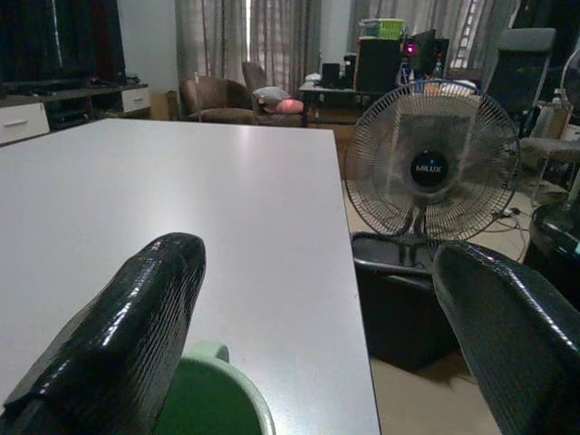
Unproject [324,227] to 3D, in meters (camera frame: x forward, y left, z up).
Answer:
(0.462, -0.042, -0.012)

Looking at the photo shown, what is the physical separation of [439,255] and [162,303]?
71mm

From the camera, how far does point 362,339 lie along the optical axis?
11.47 inches

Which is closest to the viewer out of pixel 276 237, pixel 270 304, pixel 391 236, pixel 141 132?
pixel 270 304

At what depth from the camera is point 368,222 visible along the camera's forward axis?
1096 mm

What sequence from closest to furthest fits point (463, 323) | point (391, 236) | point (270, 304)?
1. point (463, 323)
2. point (270, 304)
3. point (391, 236)

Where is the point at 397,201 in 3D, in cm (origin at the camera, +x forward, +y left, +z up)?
(104.1, -29.7, 4.4)

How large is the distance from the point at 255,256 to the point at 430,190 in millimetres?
723

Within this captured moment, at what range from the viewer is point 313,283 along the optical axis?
35.5cm

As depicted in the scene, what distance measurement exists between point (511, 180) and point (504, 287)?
1.028 meters

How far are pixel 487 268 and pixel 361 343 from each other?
0.736 ft

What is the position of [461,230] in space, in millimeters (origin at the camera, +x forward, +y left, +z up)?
(1034, -477, -37)

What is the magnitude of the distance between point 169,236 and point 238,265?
29.2 cm

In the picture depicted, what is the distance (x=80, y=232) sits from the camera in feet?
1.422

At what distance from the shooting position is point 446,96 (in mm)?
950

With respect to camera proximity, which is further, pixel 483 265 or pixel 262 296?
pixel 262 296

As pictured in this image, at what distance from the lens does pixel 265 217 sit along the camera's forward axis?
48.4 centimetres

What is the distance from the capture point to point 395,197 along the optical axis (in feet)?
3.395

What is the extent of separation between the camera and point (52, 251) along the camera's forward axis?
0.392 m

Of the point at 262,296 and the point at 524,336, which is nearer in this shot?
the point at 524,336

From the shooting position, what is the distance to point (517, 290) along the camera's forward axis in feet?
0.233

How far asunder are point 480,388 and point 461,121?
0.989 meters

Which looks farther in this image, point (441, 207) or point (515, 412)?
point (441, 207)
